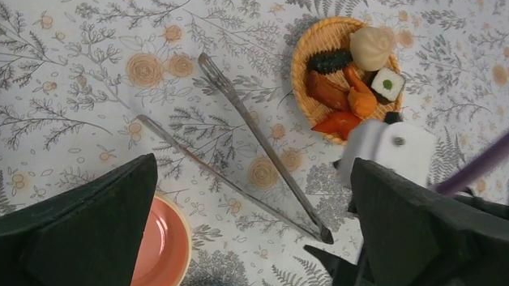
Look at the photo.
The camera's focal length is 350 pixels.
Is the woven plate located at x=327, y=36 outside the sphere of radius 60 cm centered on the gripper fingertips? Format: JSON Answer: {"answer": false}
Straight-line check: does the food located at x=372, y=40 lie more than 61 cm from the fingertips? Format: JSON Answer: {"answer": false}
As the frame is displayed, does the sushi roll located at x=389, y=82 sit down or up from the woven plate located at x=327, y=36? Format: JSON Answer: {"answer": "down"}
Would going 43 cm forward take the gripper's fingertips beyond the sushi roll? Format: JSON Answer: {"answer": true}
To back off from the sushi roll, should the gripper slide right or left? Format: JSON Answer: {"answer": "left"}
